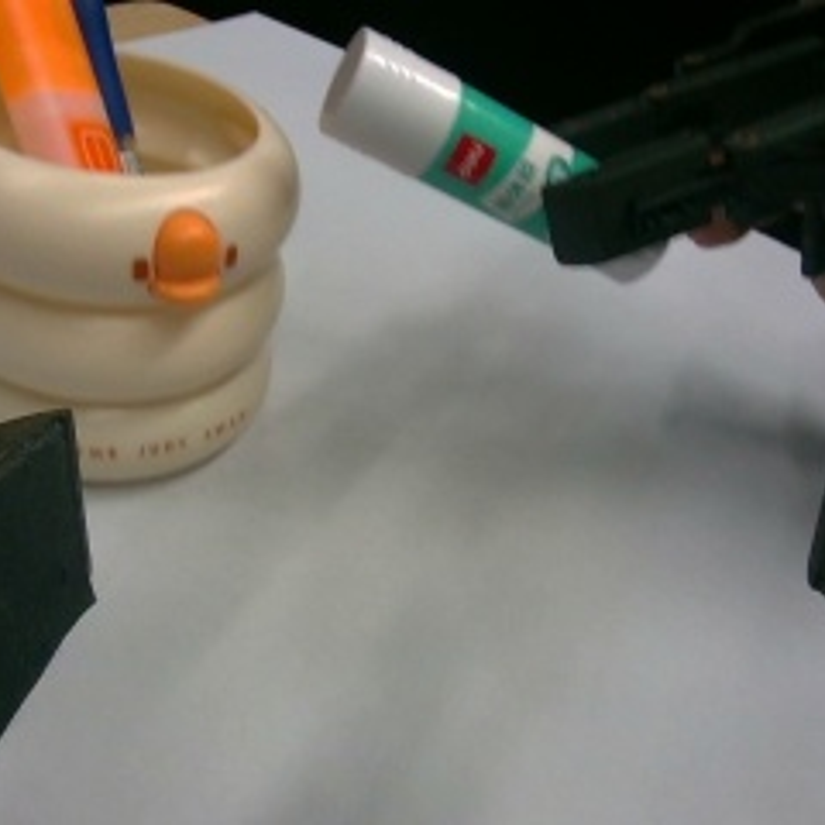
Determine the length of the glue stick near <421, 122>. Give it in m. Tell me briefly.
=> Somewhere around 0.058 m.
how wide would u say the glue stick near <421, 122> is
Give it in m. Tell me briefly.
=> roughly 0.023 m
What's the depth of the blue pen in this frame in m? Tell me briefly.
=> Maybe 0.208 m.
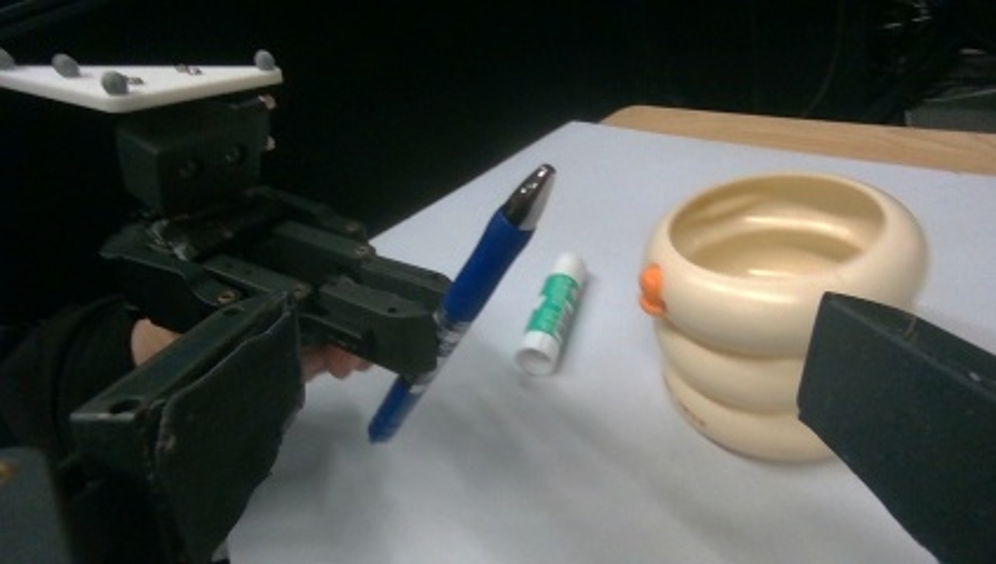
What's the depth of the glue stick in this frame in m? Tell me briefly.
=> Maybe 0.321 m.
